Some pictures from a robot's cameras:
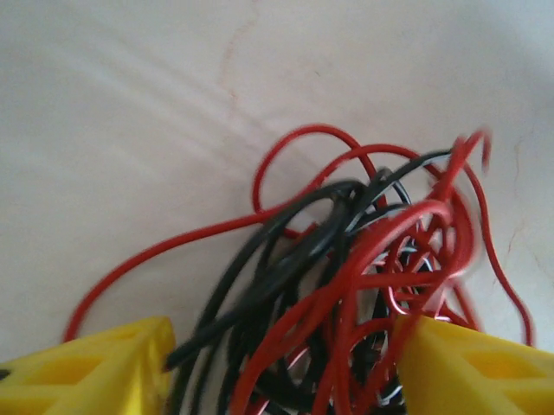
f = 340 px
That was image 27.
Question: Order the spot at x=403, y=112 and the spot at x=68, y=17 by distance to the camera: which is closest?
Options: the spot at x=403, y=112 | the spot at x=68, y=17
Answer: the spot at x=68, y=17

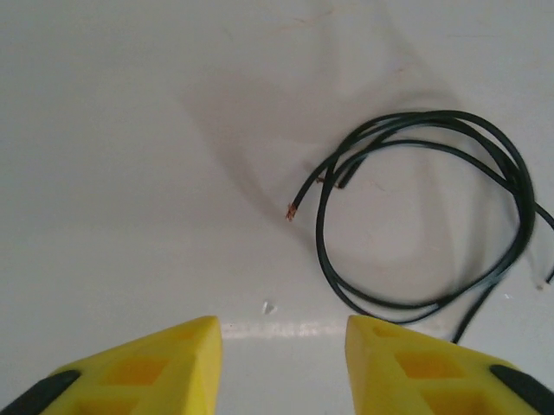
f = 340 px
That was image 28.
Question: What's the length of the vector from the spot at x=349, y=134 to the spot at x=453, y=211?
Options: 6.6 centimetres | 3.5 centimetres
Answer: 6.6 centimetres

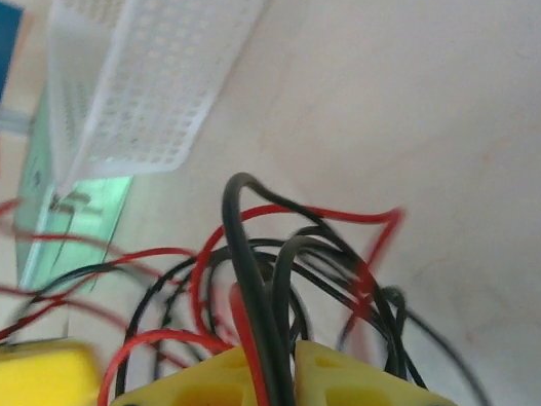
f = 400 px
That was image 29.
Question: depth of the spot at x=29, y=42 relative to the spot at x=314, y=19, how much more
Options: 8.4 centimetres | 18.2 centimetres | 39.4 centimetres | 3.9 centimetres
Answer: 39.4 centimetres

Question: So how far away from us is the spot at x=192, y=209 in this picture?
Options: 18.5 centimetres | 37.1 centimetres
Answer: 37.1 centimetres

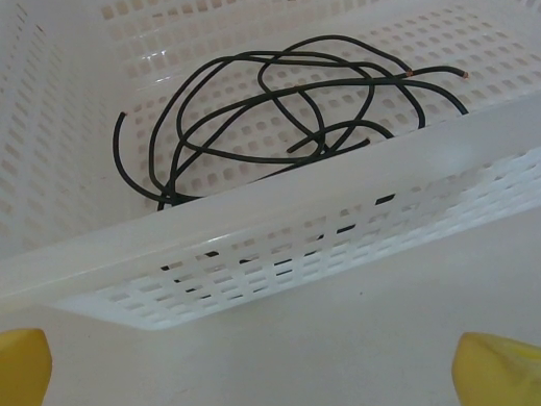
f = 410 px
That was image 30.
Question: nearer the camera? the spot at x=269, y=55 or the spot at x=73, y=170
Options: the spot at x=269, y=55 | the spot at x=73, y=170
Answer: the spot at x=73, y=170

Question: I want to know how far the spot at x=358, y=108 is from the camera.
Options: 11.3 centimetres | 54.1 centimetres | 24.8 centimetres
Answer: 24.8 centimetres

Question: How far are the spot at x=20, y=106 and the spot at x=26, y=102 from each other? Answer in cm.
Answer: 0.7 centimetres.

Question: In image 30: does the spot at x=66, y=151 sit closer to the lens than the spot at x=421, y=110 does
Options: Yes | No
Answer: Yes

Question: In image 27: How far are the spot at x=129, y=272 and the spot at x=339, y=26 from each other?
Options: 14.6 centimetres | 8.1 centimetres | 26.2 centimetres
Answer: 14.6 centimetres

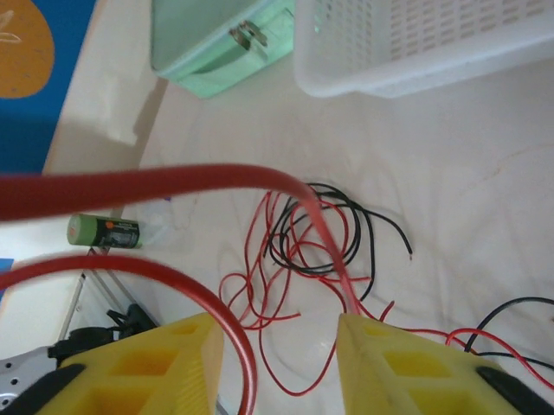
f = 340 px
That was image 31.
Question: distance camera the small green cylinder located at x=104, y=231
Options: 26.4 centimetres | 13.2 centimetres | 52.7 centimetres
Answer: 52.7 centimetres

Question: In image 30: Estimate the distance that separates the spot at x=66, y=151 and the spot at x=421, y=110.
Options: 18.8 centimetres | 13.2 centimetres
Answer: 18.8 centimetres

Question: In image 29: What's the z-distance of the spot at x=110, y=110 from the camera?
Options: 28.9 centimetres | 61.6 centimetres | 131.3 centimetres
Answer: 28.9 centimetres

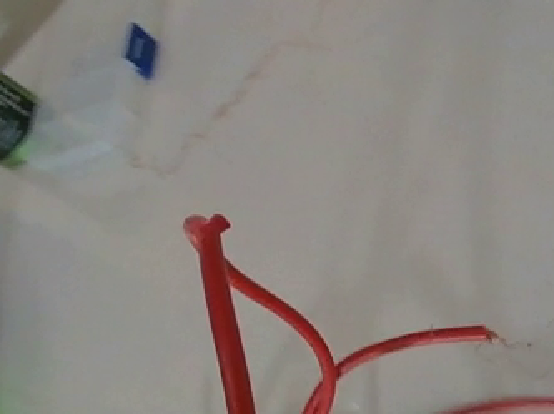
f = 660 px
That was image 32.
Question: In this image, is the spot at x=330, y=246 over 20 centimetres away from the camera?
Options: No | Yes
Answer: Yes

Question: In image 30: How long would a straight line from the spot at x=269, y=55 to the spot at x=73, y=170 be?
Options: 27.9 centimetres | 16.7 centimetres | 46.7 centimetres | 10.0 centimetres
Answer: 16.7 centimetres

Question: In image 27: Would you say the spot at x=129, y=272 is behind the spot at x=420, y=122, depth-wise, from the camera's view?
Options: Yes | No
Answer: No

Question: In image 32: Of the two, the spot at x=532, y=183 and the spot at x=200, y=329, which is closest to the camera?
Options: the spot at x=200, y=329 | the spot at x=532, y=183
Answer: the spot at x=532, y=183

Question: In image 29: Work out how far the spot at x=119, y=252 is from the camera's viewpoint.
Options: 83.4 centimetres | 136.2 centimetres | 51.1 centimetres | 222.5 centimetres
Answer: 51.1 centimetres

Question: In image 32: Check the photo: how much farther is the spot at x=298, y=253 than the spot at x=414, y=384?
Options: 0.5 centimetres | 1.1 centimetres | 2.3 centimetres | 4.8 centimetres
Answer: 4.8 centimetres

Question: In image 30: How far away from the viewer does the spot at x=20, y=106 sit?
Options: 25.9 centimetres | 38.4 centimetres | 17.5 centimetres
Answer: 17.5 centimetres

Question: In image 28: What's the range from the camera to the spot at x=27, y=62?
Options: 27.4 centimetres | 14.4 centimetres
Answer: 14.4 centimetres

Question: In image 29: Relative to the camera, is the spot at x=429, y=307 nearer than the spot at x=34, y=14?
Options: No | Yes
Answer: Yes

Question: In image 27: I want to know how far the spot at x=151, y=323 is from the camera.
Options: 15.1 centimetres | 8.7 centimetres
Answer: 8.7 centimetres

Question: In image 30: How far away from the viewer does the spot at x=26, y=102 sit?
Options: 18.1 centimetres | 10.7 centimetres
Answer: 18.1 centimetres

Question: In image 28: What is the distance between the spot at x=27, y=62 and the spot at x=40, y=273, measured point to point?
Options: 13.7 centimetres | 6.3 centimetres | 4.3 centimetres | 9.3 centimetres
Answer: 9.3 centimetres

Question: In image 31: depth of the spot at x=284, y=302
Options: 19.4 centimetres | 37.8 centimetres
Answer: 37.8 centimetres

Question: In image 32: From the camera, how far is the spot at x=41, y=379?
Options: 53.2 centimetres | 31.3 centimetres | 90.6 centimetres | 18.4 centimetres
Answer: 31.3 centimetres

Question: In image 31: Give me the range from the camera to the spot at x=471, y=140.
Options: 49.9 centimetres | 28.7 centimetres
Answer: 28.7 centimetres

